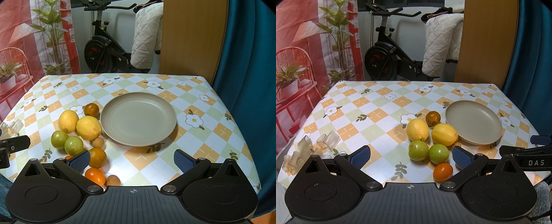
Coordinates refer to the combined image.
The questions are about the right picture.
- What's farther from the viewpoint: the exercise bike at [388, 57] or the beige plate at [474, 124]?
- the exercise bike
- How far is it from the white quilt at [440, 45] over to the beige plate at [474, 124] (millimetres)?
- about 643 millimetres
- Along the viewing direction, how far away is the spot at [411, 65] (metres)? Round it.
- about 0.98 metres
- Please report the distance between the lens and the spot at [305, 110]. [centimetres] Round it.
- about 73 centimetres
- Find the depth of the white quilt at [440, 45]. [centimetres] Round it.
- about 76 centimetres
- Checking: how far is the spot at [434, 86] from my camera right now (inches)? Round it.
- about 22 inches
